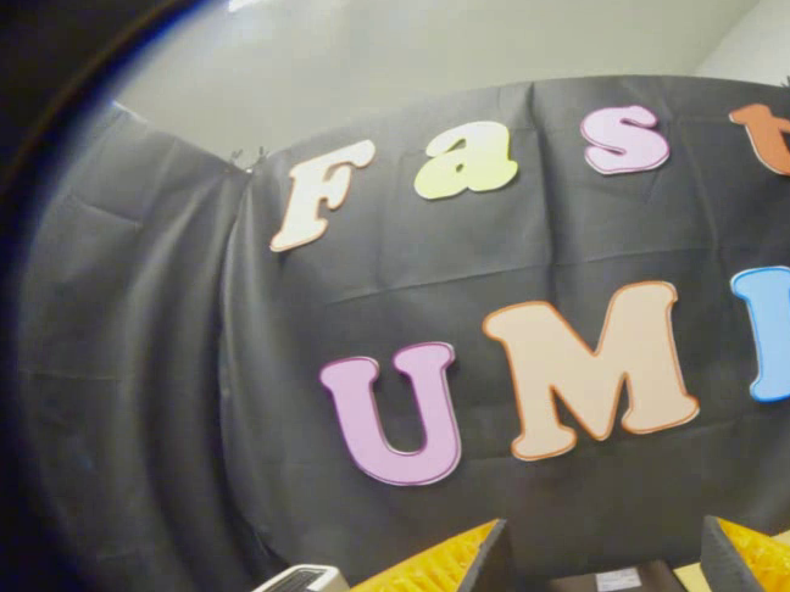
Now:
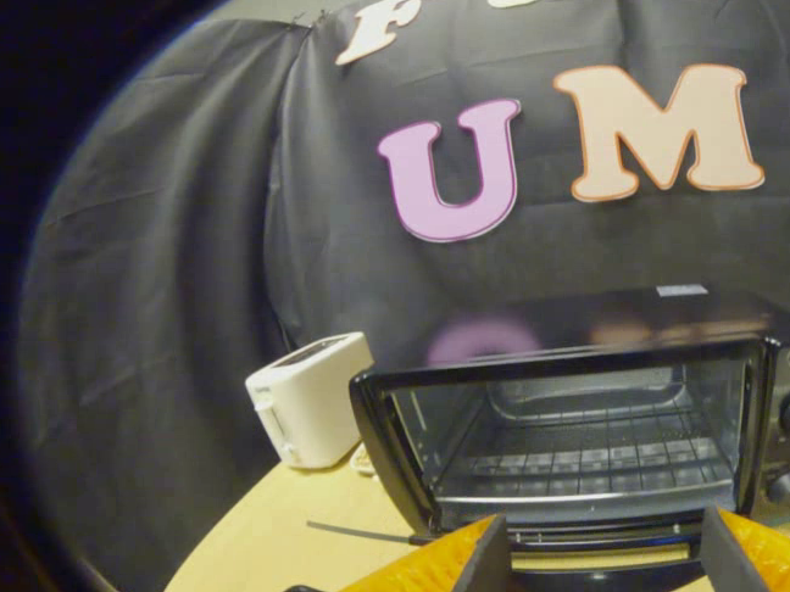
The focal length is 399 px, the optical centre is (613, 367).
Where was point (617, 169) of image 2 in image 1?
[554, 425]
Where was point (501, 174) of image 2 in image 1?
[443, 427]
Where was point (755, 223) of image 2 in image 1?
[692, 453]
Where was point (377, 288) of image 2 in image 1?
[339, 515]
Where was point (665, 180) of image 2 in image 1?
[601, 432]
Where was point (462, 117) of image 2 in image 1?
[398, 359]
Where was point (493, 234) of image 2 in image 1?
[443, 483]
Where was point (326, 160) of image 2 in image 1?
[274, 377]
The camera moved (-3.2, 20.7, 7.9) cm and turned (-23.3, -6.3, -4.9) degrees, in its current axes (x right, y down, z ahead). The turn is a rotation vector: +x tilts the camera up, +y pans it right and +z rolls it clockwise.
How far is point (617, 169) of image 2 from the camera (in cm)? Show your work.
Same point in image 1: (554, 425)
Lens distortion: too large to triangulate
Depth by eye: about 61.7 cm
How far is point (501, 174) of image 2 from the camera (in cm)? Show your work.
Same point in image 1: (443, 427)
Lens distortion: too large to triangulate
Depth by eye: about 61.6 cm
